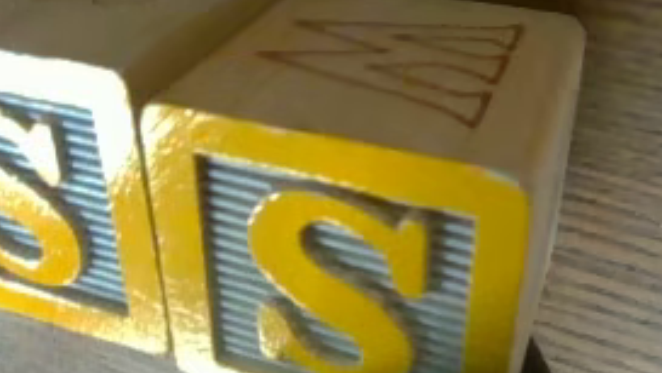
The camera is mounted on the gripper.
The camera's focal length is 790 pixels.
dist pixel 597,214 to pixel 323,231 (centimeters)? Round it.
Roughly 4 cm.

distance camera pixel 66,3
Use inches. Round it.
I'd say 3 in.

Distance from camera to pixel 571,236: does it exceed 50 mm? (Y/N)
Y

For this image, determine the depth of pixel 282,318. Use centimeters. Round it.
I'd estimate 7 cm.

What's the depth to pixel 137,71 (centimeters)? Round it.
6 cm.

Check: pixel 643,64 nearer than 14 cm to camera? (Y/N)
Y

